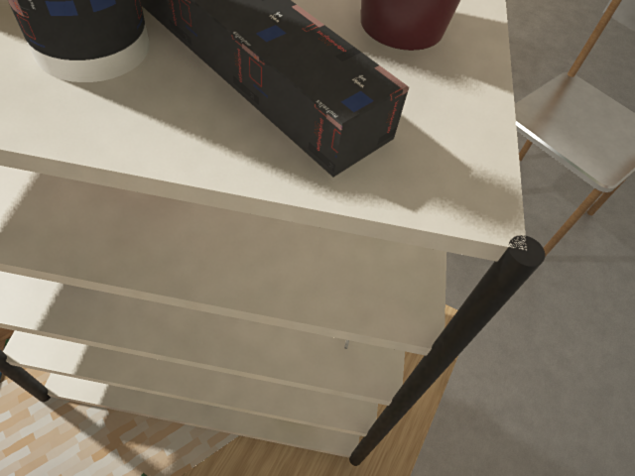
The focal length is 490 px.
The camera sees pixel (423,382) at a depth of 39.5 cm.
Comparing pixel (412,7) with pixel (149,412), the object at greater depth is pixel (149,412).
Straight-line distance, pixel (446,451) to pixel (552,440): 34.6 cm.
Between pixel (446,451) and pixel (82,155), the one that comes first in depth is pixel (82,155).
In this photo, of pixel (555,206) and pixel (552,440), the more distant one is pixel (555,206).
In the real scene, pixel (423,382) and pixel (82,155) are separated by 29.6 cm, point to point.
